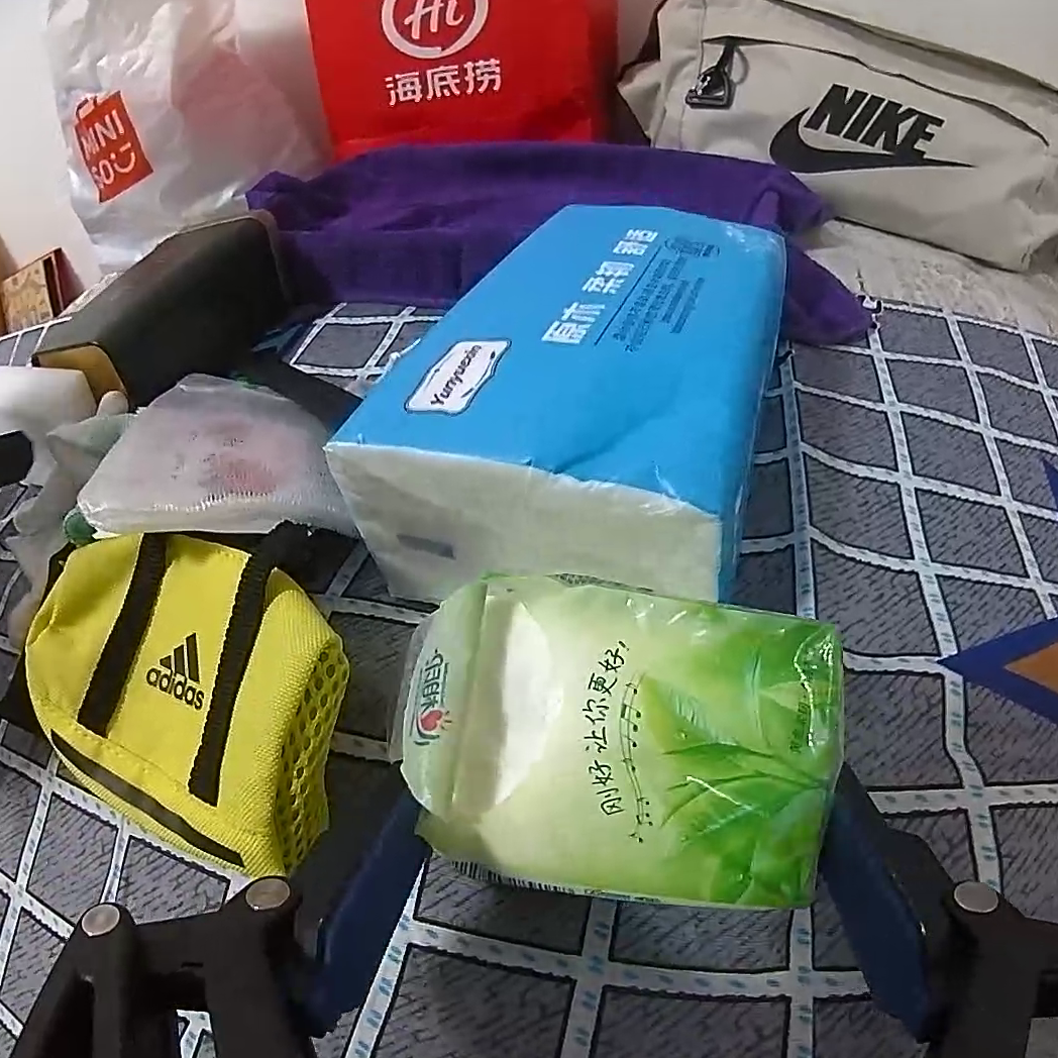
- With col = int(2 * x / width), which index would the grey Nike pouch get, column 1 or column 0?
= column 1
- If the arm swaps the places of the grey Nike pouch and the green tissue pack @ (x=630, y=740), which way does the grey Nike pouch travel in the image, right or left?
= left
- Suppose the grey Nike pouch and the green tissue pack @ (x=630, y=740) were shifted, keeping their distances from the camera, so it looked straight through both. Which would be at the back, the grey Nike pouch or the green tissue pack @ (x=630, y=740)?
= the grey Nike pouch
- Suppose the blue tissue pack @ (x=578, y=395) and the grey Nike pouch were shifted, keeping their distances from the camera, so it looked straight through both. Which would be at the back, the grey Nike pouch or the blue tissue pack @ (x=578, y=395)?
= the grey Nike pouch
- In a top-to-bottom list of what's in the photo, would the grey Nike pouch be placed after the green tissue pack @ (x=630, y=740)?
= no
